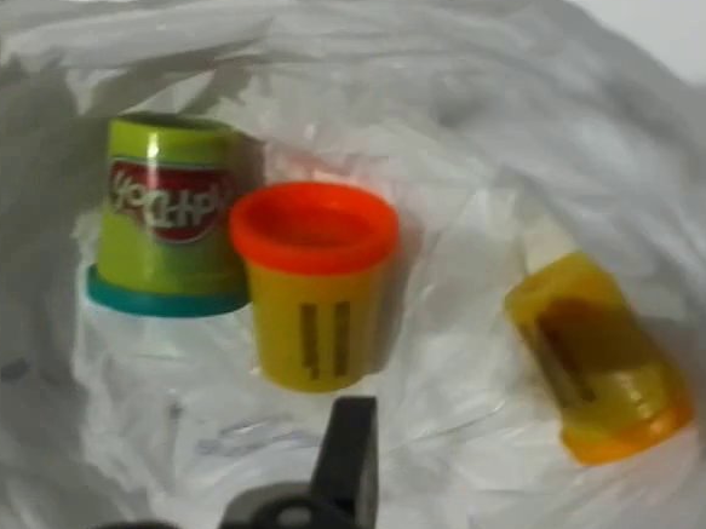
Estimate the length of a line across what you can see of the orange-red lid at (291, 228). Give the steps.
Physical size ≈ 4.9 cm
Endpoints: (230, 228), (397, 228)
Apparent size = 397 − 230 = 167 px
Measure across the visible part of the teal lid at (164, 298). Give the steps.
Physical size ≈ 4.4 cm
Endpoints: (86, 286), (232, 310)
Apparent size = √((232 − 86)² + (310 − 286)²) = 148 px
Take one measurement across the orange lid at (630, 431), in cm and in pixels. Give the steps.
Physical size ≈ 4.0 cm
Endpoints: (568, 449), (694, 414)
Apparent size = √((694 − 568)² + (449 − 414)²) = 131 px
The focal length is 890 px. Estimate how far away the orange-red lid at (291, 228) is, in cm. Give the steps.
Depth = focal length × physical size / apparent size = 890 × 4.9 / 167 = 26.1 cm
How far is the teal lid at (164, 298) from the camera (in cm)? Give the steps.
Depth = focal length × physical size / apparent size = 890 × 4.4 / 148 = 26.5 cm
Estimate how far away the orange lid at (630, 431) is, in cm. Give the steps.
Depth = focal length × physical size / apparent size = 890 × 4.0 / 131 = 27.2 cm
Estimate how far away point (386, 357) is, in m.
0.312
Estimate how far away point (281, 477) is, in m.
0.334
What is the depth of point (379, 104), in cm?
26.3
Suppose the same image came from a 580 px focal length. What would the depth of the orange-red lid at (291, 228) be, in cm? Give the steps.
Depth = focal length × physical size / apparent size = 580 × 4.9 / 167 = 17.0 cm
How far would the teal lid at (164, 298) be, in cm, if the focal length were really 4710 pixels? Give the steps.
Depth = focal length × physical size / apparent size = 4710 × 4.4 / 148 = 140.0 cm
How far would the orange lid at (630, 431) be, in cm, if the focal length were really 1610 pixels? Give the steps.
Depth = focal length × physical size / apparent size = 1610 × 4.0 / 131 = 49.2 cm
